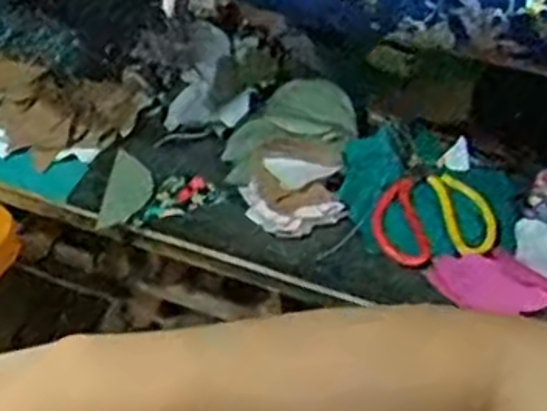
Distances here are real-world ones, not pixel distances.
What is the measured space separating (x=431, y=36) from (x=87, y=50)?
329 millimetres

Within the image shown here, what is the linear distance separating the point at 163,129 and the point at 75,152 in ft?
0.345

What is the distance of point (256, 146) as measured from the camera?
1003 millimetres

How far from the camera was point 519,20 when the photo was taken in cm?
73.1

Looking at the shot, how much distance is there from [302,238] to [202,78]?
0.821 ft

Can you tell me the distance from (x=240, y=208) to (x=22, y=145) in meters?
0.285

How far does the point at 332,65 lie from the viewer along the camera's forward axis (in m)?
1.163

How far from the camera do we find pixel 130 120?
1050 millimetres

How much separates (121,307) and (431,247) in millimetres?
567

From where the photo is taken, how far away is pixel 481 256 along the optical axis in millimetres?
911

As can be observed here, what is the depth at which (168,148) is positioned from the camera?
104.8cm

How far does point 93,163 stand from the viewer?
3.424 feet

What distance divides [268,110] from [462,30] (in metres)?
0.294

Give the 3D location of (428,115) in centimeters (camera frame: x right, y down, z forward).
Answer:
(19.3, -11.3, 114.8)

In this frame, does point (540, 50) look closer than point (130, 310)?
Yes

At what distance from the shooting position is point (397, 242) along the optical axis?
93.8cm

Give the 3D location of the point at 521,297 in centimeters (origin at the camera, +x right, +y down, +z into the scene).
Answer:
(23.7, 8.7, 89.4)

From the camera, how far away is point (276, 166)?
3.262 ft

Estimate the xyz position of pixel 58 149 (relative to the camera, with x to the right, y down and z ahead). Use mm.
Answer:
(-250, -65, 1056)
